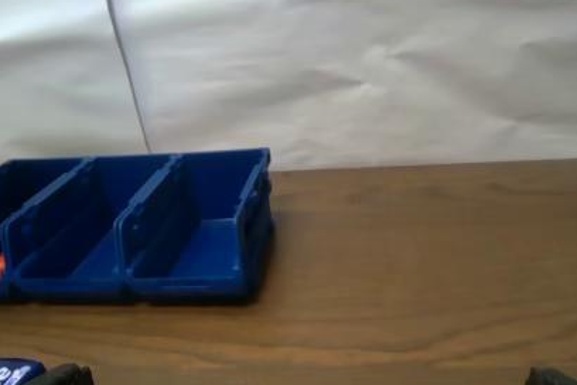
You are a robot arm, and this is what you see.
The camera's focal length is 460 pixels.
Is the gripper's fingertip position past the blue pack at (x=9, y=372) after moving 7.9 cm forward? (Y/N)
N
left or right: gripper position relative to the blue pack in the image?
right
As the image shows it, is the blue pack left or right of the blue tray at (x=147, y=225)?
left
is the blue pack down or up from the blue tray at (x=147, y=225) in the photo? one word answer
down
